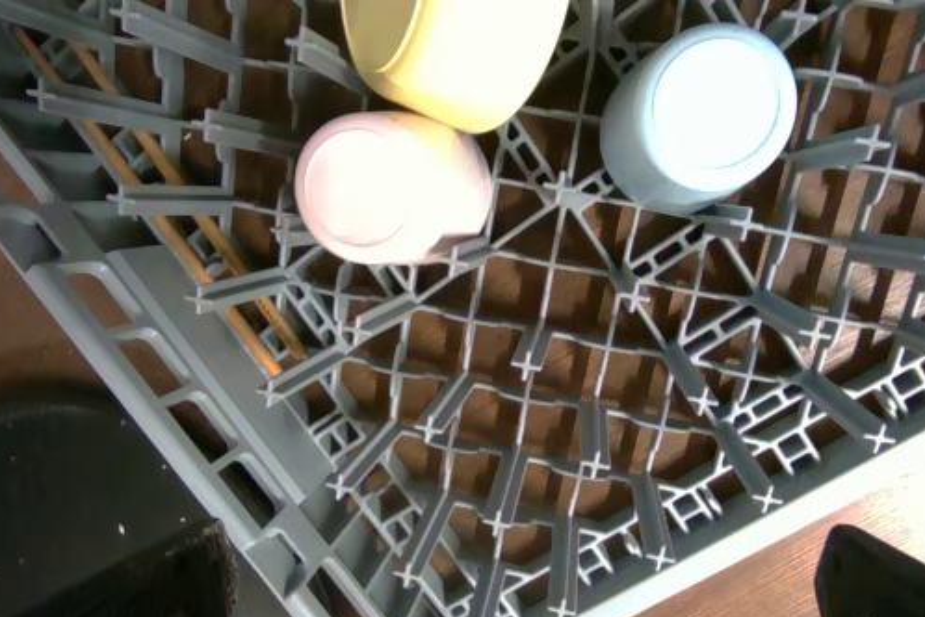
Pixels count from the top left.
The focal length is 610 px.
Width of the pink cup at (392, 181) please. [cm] 6.0 cm.
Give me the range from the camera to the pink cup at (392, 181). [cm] 23.1 cm.
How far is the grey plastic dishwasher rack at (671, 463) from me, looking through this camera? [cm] 35.3 cm.
